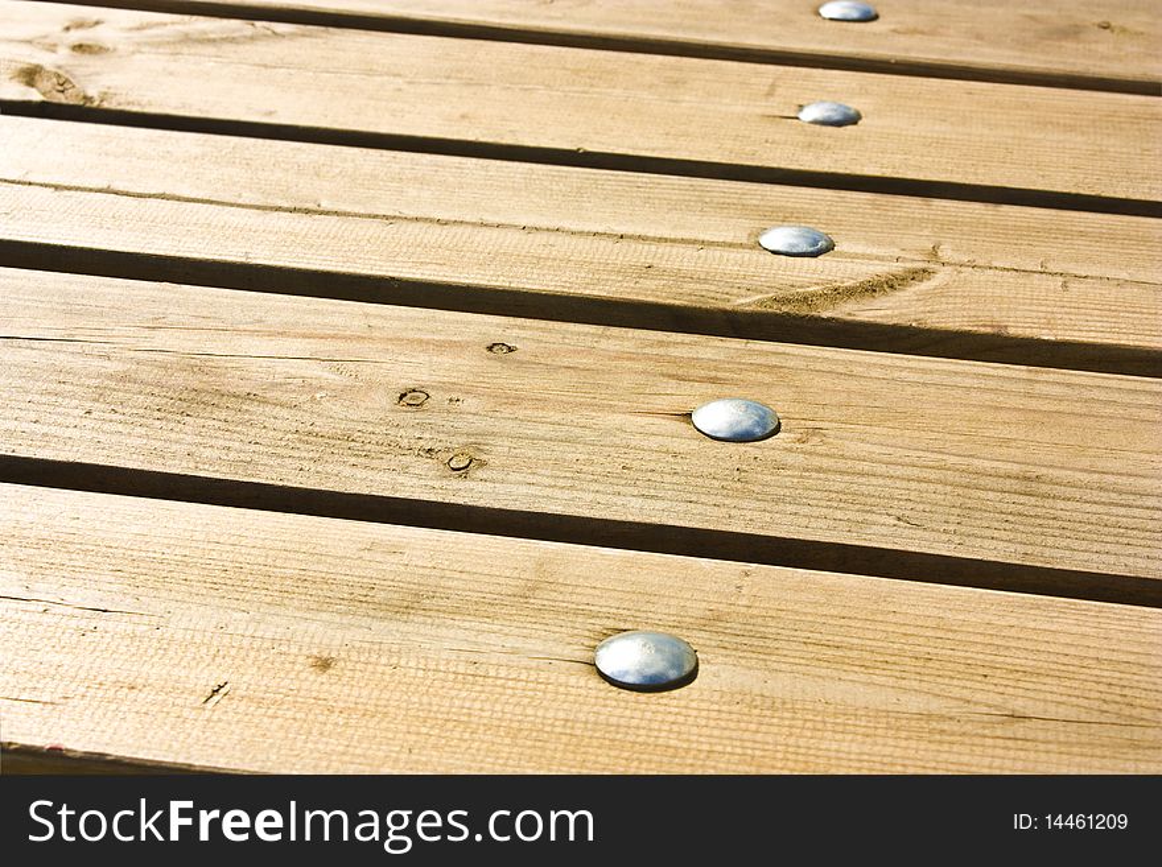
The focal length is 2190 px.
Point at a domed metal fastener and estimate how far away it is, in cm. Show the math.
Position in the image: (646, 661)
Endpoints: (593, 657), (697, 664)
Size in pixels = √((697 - 593)² + (664 - 657)²) = 104 px
Physical size ≈ 2.2 cm
Distance = focal length × physical size / size in pixels = 2190 × 2.2 / 104 = 46.3 cm
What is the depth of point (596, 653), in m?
0.463
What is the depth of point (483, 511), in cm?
50.3
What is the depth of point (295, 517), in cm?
50.1
